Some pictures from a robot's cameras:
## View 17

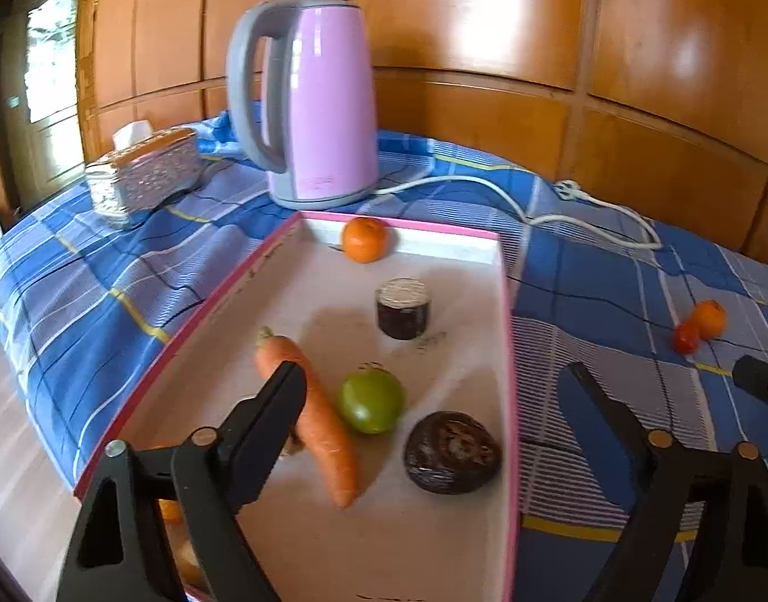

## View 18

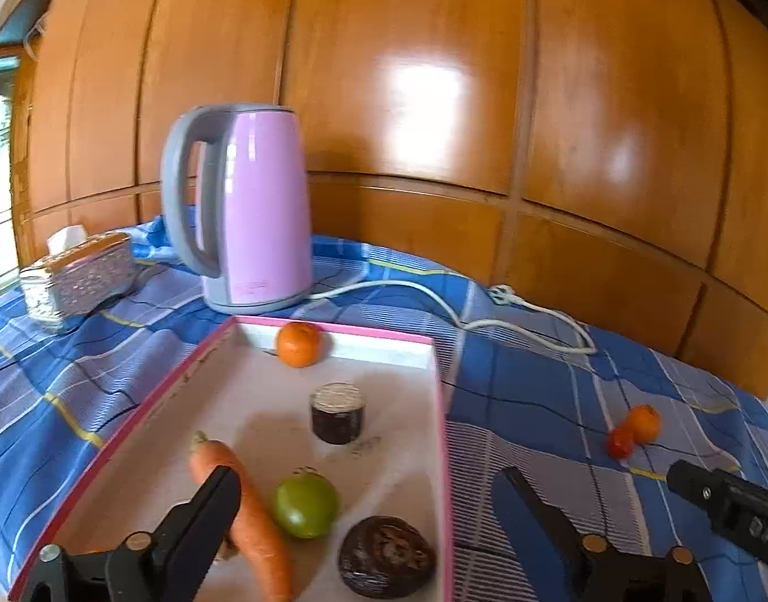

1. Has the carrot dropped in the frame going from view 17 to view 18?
Yes
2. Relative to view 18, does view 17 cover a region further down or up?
Down
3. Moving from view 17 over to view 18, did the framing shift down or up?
Up
